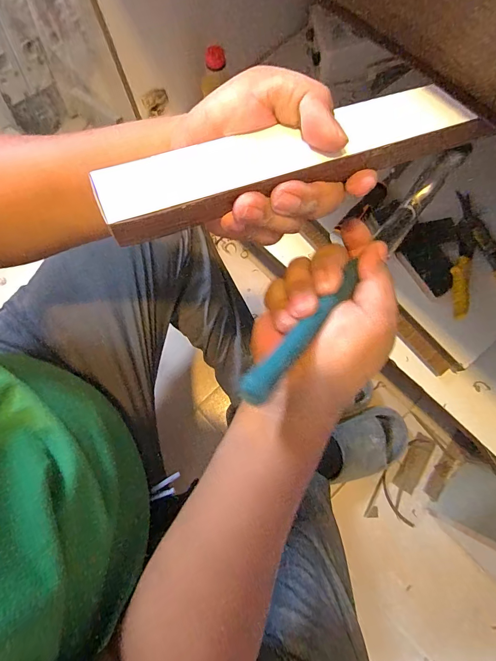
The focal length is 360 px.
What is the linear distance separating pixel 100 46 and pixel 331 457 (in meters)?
0.764

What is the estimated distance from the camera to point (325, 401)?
0.220m

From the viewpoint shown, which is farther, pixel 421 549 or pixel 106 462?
pixel 421 549

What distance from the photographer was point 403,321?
0.584m

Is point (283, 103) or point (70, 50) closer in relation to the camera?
point (283, 103)

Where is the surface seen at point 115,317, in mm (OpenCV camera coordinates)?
(-163, -16, 437)

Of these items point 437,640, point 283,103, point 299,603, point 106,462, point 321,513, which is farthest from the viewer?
point 437,640

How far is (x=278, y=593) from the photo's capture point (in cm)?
44.6

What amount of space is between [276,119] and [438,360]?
496 millimetres

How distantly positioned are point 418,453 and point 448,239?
0.405 metres

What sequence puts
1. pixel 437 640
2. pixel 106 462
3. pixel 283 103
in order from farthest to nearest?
pixel 437 640 → pixel 106 462 → pixel 283 103

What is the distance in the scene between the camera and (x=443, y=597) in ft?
2.171

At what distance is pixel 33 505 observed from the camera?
0.750 feet

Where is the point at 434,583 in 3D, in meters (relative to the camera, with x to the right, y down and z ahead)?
(0.345, 0.469, 0.658)

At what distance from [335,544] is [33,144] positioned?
0.592 meters

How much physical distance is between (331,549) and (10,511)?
44.1 cm

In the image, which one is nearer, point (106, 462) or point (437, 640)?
point (106, 462)

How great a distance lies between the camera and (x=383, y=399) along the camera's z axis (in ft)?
2.385

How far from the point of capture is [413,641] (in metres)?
0.650

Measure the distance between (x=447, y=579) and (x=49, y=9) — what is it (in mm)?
1129

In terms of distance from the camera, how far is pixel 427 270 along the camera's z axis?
0.565 meters

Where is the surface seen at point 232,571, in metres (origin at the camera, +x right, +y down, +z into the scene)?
(-0.010, 0.159, 0.235)

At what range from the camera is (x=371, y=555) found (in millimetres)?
716
